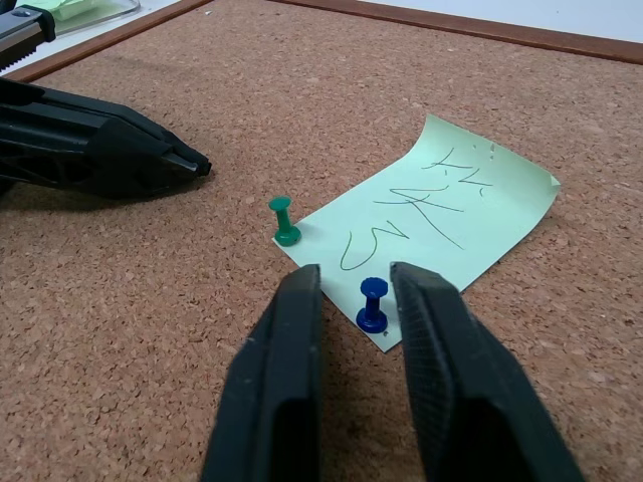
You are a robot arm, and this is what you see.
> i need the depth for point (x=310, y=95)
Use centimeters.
Maybe 18.2 cm.
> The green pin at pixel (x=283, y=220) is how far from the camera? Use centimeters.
The green pin at pixel (x=283, y=220) sits about 11.8 cm away.
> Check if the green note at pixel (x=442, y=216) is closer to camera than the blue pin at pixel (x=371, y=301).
No.
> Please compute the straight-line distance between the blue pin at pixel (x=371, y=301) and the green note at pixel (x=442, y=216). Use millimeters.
Looks like 45 mm.
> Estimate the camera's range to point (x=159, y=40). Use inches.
The camera is 9.6 in from point (x=159, y=40).
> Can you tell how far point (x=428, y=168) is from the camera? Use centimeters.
14.0 cm from the camera.
